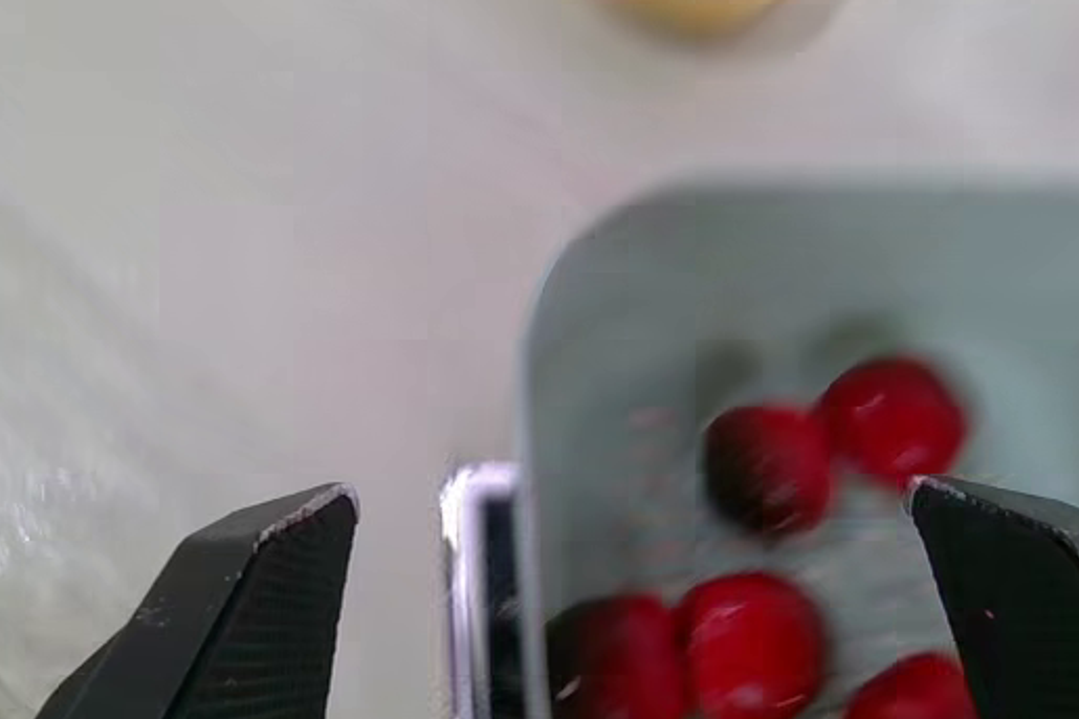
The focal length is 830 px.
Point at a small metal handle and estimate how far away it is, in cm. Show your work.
Pixel: (480, 627)
Edge pixels: (447, 633), (520, 627)
Size in the image = sqrt((520 - 447)^2 + (633 - 627)^2) = 73 px
Actual size ≈ 1.1 cm
Depth = focal length * actual size / size in the image = 830 * 1.1 / 73 = 12.5 cm
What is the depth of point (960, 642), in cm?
9.3
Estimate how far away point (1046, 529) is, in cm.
7.6
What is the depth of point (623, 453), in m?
0.191
